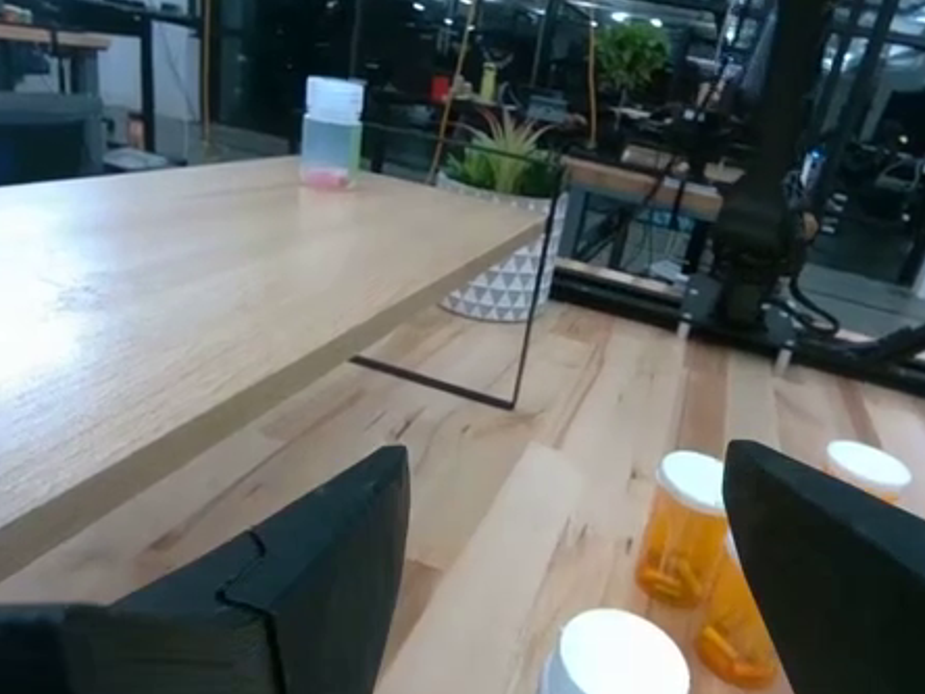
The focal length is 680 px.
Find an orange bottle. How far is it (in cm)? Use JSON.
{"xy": [686, 526], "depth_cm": 32.3}
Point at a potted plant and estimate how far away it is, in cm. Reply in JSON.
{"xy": [505, 171], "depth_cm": 64.2}
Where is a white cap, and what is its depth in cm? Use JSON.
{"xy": [690, 474], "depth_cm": 33.4}
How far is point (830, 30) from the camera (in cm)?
58.7
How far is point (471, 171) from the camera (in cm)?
66.2
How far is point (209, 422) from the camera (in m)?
0.162
